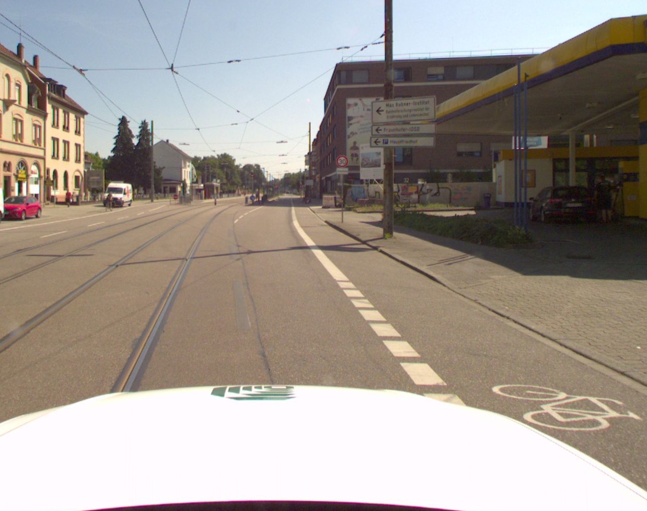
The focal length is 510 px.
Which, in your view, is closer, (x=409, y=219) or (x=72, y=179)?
(x=409, y=219)

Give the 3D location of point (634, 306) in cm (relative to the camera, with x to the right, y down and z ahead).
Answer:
(397, 60, 750)

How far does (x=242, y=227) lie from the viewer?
2198 cm

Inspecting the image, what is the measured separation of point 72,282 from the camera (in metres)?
8.08

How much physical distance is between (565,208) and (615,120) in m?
10.2

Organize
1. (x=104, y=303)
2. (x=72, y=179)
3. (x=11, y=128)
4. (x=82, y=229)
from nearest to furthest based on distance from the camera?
(x=104, y=303) < (x=82, y=229) < (x=11, y=128) < (x=72, y=179)

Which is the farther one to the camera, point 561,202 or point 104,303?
point 561,202

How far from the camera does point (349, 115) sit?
62685mm

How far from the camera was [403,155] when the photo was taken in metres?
63.5

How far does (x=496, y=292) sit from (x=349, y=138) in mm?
56507

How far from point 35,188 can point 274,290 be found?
47.2 meters

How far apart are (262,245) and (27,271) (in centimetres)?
676

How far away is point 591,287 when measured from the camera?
8.80m

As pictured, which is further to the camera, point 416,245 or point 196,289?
point 416,245

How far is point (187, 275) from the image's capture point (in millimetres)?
9155

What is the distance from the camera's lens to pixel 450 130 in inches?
1198

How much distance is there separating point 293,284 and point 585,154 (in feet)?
93.2

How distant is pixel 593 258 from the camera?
1231 centimetres

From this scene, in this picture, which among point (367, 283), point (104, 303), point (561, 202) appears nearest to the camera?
point (104, 303)

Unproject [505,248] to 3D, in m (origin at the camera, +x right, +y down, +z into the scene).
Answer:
(4.34, -0.25, 13.48)

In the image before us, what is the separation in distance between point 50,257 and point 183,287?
207 inches

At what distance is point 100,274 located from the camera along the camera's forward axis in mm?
9048

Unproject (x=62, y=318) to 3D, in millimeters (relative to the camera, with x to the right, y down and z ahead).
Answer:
(-3131, 758, 5766)
